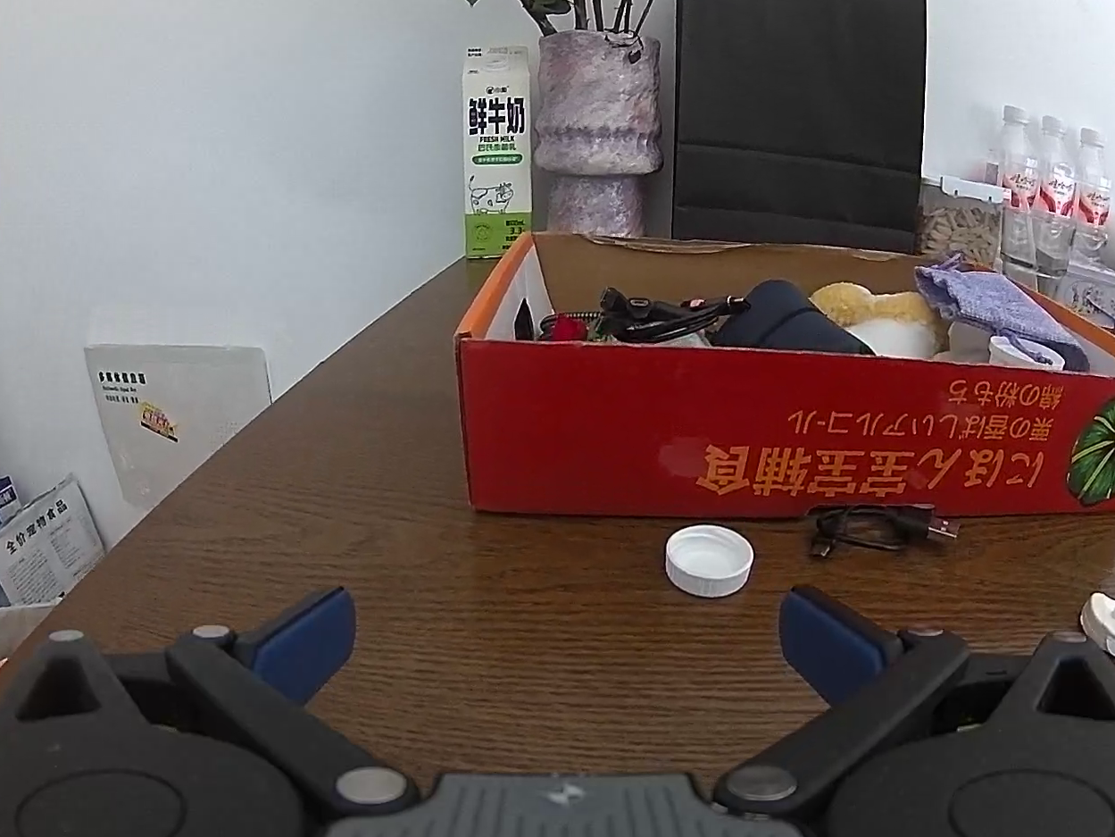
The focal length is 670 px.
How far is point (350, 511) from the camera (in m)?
0.26
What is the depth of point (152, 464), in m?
1.04
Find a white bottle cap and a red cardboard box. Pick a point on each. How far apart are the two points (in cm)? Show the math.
White bottle cap: at (709, 562), depth ≈ 21.6 cm
Red cardboard box: at (798, 455), depth ≈ 23.5 cm
Difference across the image ≈ 5.1 cm
Depth difference = 23.5 - 21.6 = 1.9 cm
Total distance = sqrt(difference across the image^2 + depth difference^2) = sqrt(5.1^2 + 1.9^2) = 5.4 cm
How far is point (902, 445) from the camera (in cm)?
23.1
